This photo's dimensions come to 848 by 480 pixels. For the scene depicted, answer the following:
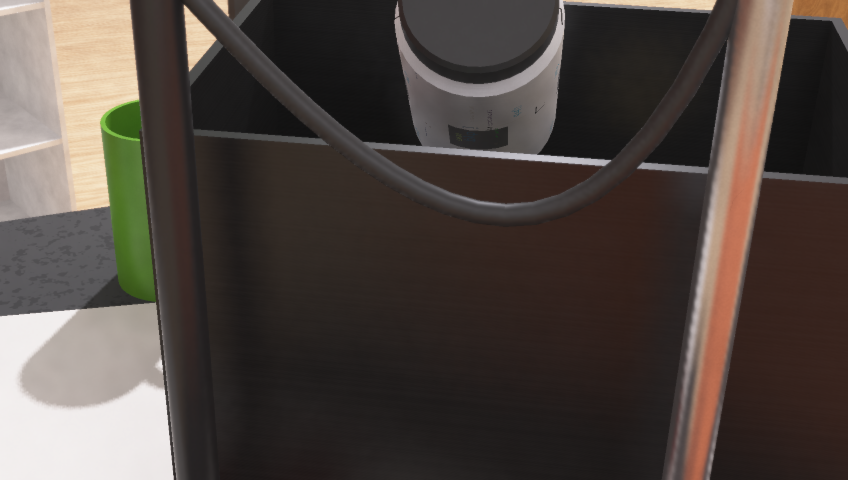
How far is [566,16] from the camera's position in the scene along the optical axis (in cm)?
62.5

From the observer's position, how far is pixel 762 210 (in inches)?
17.76

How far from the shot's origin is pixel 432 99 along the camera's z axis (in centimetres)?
53.8

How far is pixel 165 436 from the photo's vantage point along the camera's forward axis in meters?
0.65

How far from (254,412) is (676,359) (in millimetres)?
183

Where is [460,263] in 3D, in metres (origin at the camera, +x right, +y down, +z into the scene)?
(0.015, 0.009, 0.479)

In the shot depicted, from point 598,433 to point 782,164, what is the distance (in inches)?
8.67

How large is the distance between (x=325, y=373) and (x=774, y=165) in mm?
285

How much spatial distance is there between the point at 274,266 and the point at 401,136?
7.78 inches

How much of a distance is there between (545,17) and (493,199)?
0.298 ft

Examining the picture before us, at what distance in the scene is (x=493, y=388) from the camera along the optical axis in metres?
0.51

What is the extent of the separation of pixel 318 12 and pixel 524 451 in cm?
26.5

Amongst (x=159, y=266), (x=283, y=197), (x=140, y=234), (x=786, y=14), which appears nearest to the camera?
(x=786, y=14)

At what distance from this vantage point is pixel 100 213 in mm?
881

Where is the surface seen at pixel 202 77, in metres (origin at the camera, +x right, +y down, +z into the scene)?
(-0.097, -0.071, 0.528)

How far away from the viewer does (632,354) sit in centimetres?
48.9

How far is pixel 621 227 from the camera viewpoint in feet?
1.52

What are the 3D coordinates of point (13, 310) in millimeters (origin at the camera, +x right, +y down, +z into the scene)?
(-260, 45, 763)

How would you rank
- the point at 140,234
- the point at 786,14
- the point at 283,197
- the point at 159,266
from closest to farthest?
the point at 786,14, the point at 159,266, the point at 283,197, the point at 140,234

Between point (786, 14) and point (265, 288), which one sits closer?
point (786, 14)

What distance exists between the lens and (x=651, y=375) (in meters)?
0.49

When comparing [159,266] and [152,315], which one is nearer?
[159,266]

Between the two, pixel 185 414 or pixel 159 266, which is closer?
pixel 159 266
